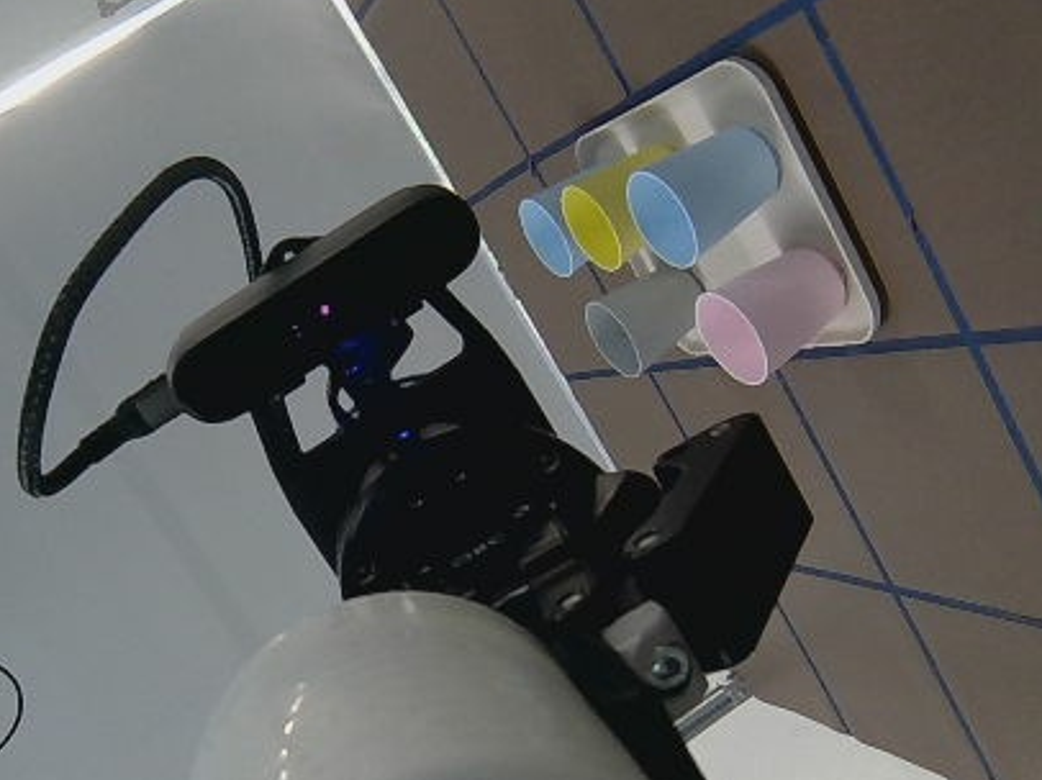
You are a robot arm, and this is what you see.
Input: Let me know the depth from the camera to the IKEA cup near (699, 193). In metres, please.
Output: 0.813 m.
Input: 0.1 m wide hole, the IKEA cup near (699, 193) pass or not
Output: Yep.
